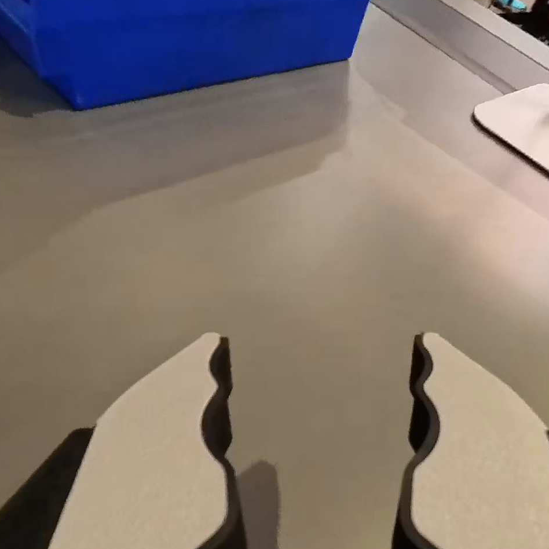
How long would a straight line from the grey table @ (70,237) to the point at (347,416) be? Measure in centimetres. Round it.
18 cm
Need the closer of the point at (68,195) and the point at (512,366) to the camera.
the point at (512,366)
Find the distance between the grey table @ (70,237) and the camera. Measure in centimetres. Round it.
28 cm
Which of the two, the point at (275,346) or the point at (392,116), is further from the camera?
the point at (392,116)
How far does the point at (529,387) lie from the point of view of this shot? Measure in centimetres. Round it.
24 cm
depth from camera for the point at (142,145)
Measure in centimetres. Round it.
35 cm
